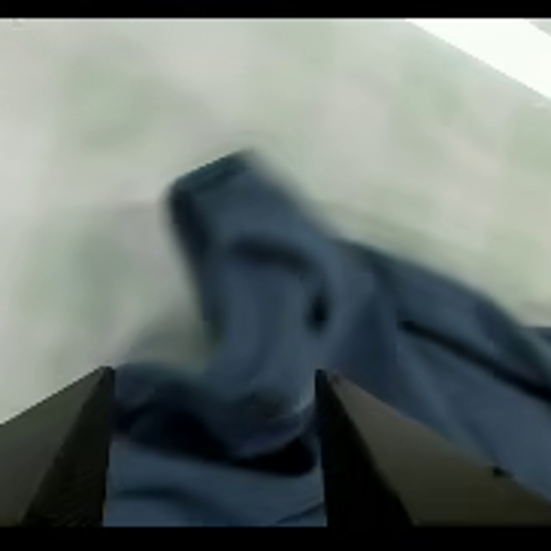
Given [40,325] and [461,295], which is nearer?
[40,325]

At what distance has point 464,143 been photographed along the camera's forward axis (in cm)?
39.4

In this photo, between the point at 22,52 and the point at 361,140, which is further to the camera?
the point at 361,140

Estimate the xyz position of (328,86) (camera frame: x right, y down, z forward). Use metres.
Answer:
(0.025, -0.092, 0.355)

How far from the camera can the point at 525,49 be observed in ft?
1.34

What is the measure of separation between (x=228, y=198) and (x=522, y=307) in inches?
7.43

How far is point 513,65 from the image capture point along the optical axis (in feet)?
1.33

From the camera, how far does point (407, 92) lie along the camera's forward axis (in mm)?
375

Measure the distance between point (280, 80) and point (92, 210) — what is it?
0.11 metres

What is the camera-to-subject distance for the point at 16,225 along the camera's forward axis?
11.45 inches

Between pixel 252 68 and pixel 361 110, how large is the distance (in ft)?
0.20

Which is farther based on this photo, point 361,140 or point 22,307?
point 361,140

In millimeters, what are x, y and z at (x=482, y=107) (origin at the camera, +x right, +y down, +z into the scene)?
(111, -90, 399)

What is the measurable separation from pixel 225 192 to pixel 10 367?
0.12 metres

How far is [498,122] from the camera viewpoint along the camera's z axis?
404 mm

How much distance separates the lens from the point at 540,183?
41.9 cm

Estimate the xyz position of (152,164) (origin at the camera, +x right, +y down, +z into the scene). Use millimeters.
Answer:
(-54, -48, 316)

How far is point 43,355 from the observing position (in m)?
0.30

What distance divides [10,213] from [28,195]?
11 mm

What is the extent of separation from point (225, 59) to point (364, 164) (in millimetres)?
87

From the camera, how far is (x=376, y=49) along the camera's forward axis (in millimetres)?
365
